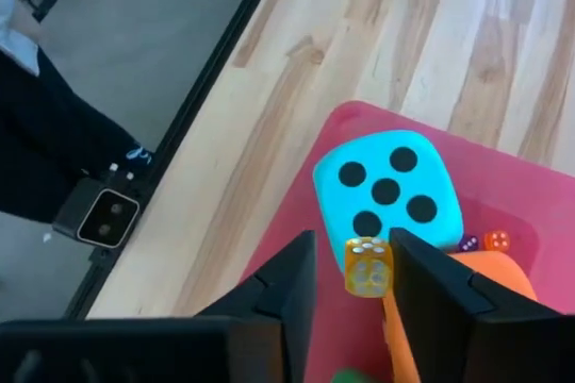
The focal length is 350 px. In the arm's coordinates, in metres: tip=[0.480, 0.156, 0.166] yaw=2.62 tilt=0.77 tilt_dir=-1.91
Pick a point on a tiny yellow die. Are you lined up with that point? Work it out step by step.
Tiny yellow die: at (368, 262)
Spot straight below the gripper: (359, 249)
Error right in the picture ≈ 0.003 m
Error up in the picture ≈ -0.006 m
Picture right, in the arm's axes = (cos(yaw), sin(yaw)) = (cos(2.62), sin(2.62)) = (-0.867, 0.498)
Picture up, in the arm's axes = (-sin(yaw), cos(yaw)) = (-0.498, -0.867)
Move = error right * picture right + error up * picture up = 0.003 * (-0.867, 0.498) + (-0.006) * (-0.498, -0.867) = (0.000, 0.007) m
Target = tip + move = (0.480, 0.156) + (0.000, 0.007) = (0.480, 0.163) m
Length of the move = sqrt(0.000^2 + 0.007^2) = 0.007 m
Lined up (within 0.02 m)? 0.007 < 0.02, so yes
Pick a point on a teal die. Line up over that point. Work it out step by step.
Teal die: at (383, 185)
Spot straight below the gripper: (359, 249)
Error right in the picture ≈ 0.010 m
Error up in the picture ≈ 0.057 m
Picture right, in the arm's axes = (cos(yaw), sin(yaw)) = (cos(2.62), sin(2.62)) = (-0.867, 0.498)
Picture up, in the arm's axes = (-sin(yaw), cos(yaw)) = (-0.498, -0.867)
Move = error right * picture right + error up * picture up = 0.010 * (-0.867, 0.498) + 0.057 * (-0.498, -0.867) = (-0.037, -0.044) m
Target = tip + move = (0.480, 0.156) + (-0.037, -0.044) = (0.443, 0.112) m
Length of the move = sqrt((-0.037)^2 + (-0.044)^2) = 0.057 m
Already lined up (within 0.02 m)? 0.057 >= 0.02, so no
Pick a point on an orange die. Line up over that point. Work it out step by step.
Orange die: at (496, 239)
Spot straight below the gripper: (359, 249)
Error right in the picture ≈ 0.093 m
Error up in the picture ≈ 0.042 m
Picture right, in the arm's axes = (cos(yaw), sin(yaw)) = (cos(2.62), sin(2.62)) = (-0.867, 0.498)
Picture up, in the arm's axes = (-sin(yaw), cos(yaw)) = (-0.498, -0.867)
Move = error right * picture right + error up * picture up = 0.093 * (-0.867, 0.498) + 0.042 * (-0.498, -0.867) = (-0.102, 0.010) m
Target = tip + move = (0.480, 0.156) + (-0.102, 0.010) = (0.378, 0.166) m
Length of the move = sqrt((-0.102)^2 + 0.010^2) = 0.102 m
Already lined up (within 0.02 m)? 0.102 >= 0.02, so no
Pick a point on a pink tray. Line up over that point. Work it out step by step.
Pink tray: at (521, 198)
Spot straight below the gripper: (359, 249)
Error right in the picture ≈ 0.118 m
Error up in the picture ≈ 0.076 m
Picture right, in the arm's axes = (cos(yaw), sin(yaw)) = (cos(2.62), sin(2.62)) = (-0.867, 0.498)
Picture up, in the arm's axes = (-sin(yaw), cos(yaw)) = (-0.498, -0.867)
Move = error right * picture right + error up * picture up = 0.118 * (-0.867, 0.498) + 0.076 * (-0.498, -0.867) = (-0.140, -0.007) m
Target = tip + move = (0.480, 0.156) + (-0.140, -0.007) = (0.340, 0.149) m
Length of the move = sqrt((-0.140)^2 + (-0.007)^2) = 0.140 m
Already lined up (within 0.02 m)? 0.140 >= 0.02, so no
